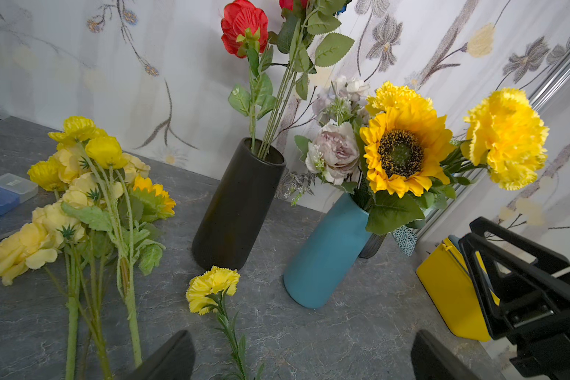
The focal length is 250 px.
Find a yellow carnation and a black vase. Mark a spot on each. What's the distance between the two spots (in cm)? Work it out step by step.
Yellow carnation: at (508, 134), depth ~ 17.6 cm
Black vase: at (234, 218), depth ~ 35.5 cm
Difference in the image plane ~ 25.2 cm
Depth difference = 35.5 - 17.6 = 17.9 cm
Straight-line distance = sqrt(difference in the image plane**2 + depth difference**2) = sqrt(25.2**2 + 17.9**2) = 30.9 cm
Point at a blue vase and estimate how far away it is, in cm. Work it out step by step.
Position in the image: (314, 273)
Edge pixels: (308, 238), (350, 267)
Apparent span = sqrt((350 - 308)**2 + (267 - 238)**2) = 51 px
Actual span ~ 8.2 cm
Distance from the camera = focal length * actual span / apparent span = 250 * 8.2 / 51 = 40.2 cm
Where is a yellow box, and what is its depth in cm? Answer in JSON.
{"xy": [442, 271], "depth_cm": 68.5}
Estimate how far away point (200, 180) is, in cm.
57.1
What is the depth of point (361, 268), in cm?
63.6
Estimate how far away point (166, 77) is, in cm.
49.8
